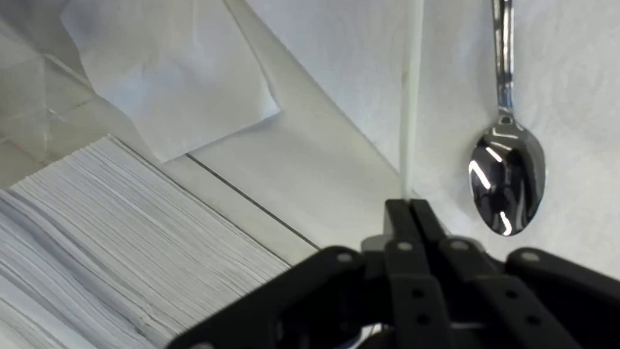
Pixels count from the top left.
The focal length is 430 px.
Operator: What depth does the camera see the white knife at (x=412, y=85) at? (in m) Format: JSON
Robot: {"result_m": 0.207}
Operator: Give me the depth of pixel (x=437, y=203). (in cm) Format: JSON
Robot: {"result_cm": 24.2}
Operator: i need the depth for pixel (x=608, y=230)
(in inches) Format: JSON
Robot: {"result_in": 8.1}
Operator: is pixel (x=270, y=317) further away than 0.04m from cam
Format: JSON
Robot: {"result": true}
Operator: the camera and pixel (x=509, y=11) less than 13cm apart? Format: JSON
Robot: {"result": false}
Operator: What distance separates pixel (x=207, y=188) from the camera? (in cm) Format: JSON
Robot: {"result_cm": 31.8}
